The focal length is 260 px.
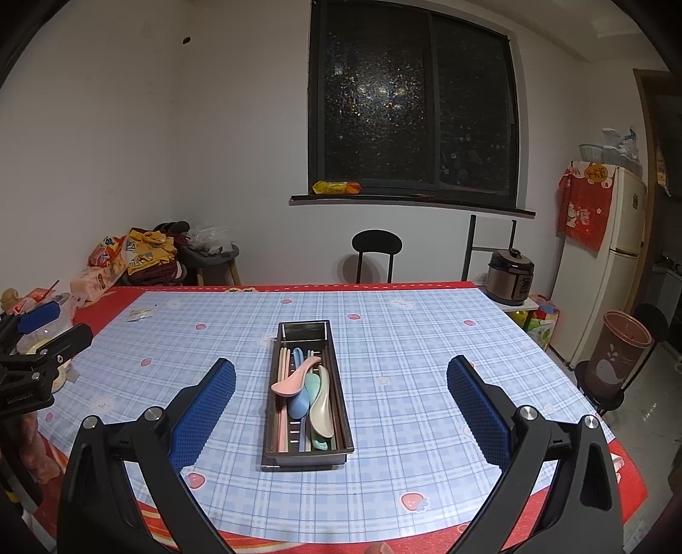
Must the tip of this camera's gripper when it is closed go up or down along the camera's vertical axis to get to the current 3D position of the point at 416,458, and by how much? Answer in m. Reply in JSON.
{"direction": "down", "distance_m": 0.181}

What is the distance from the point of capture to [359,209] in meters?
1.38

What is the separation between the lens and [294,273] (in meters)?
1.50

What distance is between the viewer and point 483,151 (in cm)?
138.1

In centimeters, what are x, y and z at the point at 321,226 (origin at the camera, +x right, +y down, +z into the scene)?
(-9.6, -30.7, 140.7)

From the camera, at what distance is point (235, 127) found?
1.17m

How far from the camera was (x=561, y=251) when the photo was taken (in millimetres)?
1482

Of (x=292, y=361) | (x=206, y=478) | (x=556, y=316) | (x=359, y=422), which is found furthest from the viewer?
(x=556, y=316)

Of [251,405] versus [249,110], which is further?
[249,110]

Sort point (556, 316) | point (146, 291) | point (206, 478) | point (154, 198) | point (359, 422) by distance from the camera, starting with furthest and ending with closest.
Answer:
point (556, 316) → point (154, 198) → point (146, 291) → point (359, 422) → point (206, 478)

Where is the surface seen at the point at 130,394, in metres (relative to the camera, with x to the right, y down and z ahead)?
(-0.364, 0.194, 0.318)

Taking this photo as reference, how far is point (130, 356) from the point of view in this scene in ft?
1.33

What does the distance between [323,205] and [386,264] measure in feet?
1.57

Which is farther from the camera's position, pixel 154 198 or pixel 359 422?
pixel 154 198

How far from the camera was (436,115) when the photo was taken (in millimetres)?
1275

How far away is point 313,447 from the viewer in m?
0.28

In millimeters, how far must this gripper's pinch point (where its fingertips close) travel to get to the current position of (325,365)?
318

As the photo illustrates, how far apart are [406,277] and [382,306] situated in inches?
38.15

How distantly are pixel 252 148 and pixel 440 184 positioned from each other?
1123 mm

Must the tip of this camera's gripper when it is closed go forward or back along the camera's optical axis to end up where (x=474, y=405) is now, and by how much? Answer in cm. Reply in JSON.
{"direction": "back", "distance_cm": 5.2}

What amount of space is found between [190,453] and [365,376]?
1.230 ft

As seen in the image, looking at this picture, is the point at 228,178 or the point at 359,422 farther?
the point at 228,178

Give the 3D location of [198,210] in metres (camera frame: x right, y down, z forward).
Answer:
(-0.813, -0.420, 1.321)

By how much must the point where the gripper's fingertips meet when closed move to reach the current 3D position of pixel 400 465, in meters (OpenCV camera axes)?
(0.074, 0.184, 0.127)

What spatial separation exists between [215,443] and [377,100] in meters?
1.65

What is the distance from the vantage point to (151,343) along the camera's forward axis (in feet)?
1.51

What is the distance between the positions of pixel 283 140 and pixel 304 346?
1166mm
